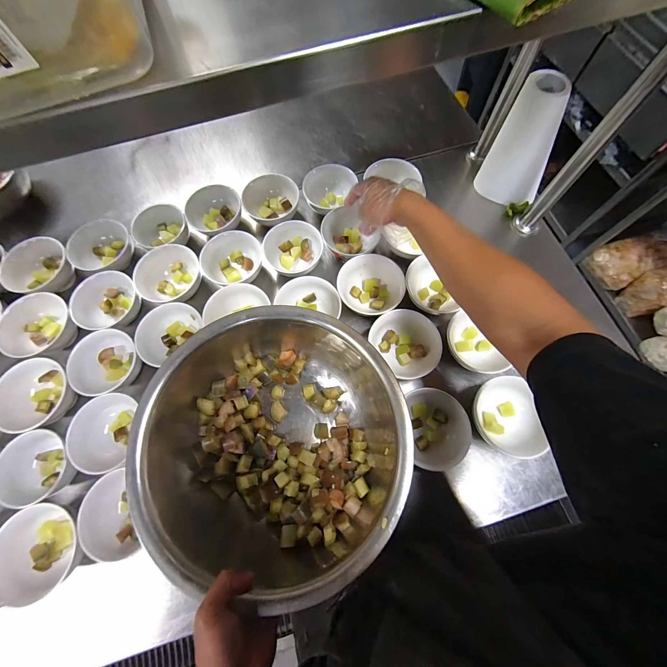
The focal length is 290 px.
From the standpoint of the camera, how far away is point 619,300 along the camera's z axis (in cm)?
122.3

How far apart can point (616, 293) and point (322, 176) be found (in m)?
1.389

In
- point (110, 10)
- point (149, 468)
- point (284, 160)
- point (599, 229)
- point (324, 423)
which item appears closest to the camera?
point (110, 10)

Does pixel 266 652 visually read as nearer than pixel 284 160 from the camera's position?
Yes

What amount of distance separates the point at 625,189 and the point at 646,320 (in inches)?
20.34

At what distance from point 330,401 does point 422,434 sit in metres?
0.166

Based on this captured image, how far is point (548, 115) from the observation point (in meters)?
0.497

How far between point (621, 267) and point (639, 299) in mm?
148

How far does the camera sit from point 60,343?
1.710 feet

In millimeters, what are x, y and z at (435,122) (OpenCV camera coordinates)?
(265, -550, 748)

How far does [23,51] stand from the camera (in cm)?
16.2

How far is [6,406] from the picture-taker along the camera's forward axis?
481mm

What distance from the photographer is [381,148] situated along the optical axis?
2.365ft

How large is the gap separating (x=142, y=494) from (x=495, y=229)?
2.656ft

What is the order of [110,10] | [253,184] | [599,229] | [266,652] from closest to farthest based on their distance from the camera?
[110,10], [266,652], [253,184], [599,229]

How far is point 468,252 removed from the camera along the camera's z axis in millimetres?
342

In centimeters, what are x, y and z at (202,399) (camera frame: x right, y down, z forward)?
(-19.2, 9.7, 41.7)

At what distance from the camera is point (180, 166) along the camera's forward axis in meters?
0.727

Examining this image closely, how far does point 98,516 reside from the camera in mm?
422

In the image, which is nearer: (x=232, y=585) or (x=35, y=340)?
(x=232, y=585)

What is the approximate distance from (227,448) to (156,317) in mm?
289

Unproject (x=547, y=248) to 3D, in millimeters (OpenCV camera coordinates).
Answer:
(456, -181, 612)

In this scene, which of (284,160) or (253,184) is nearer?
(253,184)
